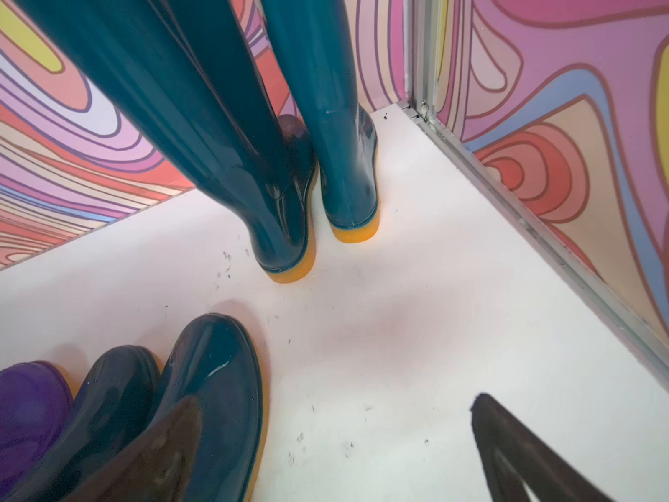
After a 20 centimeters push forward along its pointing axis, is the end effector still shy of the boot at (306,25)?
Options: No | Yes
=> No
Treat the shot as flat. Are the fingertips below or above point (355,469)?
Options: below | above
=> above
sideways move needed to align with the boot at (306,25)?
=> Left by 1.8 centimeters
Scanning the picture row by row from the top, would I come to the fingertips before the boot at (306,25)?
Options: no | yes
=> no
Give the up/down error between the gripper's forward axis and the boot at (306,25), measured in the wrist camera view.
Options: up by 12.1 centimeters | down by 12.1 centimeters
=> up by 12.1 centimeters
